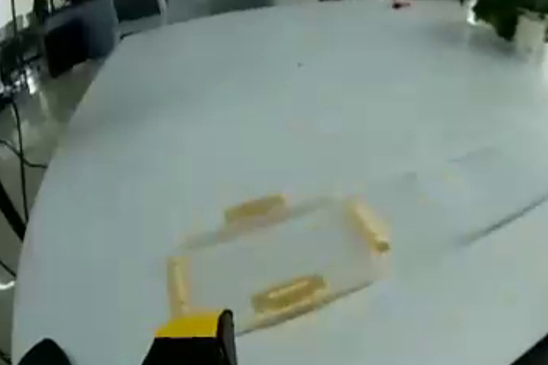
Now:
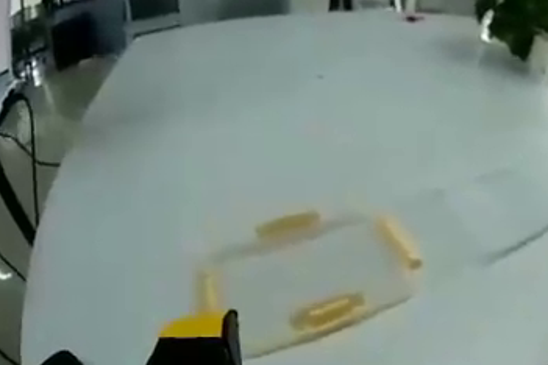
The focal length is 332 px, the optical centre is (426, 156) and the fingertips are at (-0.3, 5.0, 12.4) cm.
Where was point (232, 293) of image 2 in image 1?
[199, 279]
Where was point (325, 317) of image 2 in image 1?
[285, 299]
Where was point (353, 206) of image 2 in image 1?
[324, 191]
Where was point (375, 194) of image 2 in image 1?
[346, 178]
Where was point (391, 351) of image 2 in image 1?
[354, 336]
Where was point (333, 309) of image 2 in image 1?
[292, 291]
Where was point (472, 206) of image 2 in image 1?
[446, 188]
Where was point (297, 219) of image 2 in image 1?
[262, 204]
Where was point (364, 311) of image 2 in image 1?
[326, 294]
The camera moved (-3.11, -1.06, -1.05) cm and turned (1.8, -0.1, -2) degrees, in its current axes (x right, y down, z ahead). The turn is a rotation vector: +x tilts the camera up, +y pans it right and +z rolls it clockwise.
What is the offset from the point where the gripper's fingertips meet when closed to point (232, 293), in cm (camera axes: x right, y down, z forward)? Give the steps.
In image 1: (199, 279)
Lens distortion: too large to triangulate
Depth by eye ≈ 23.4 cm
Right of the camera ≈ -16.8 cm
Down from the camera ≈ 11.8 cm
From the fingertips = (right, down, depth) − fingertips = (-16.8, 11.8, 23.4) − (-0.3, 5.0, 12.4) = (-16.5, 6.8, 11.0) cm
Between the fingers? no
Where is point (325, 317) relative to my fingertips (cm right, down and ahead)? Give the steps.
In image 1: (285, 299)
Lens distortion: too large to triangulate
Depth by eye ≈ 22.0 cm
Right of the camera ≈ -7.6 cm
Down from the camera ≈ 12.1 cm
From the fingertips = (right, down, depth) − fingertips = (-7.6, 12.1, 22.0) − (-0.3, 5.0, 12.4) = (-7.3, 7.1, 9.6) cm
Between the fingers? no
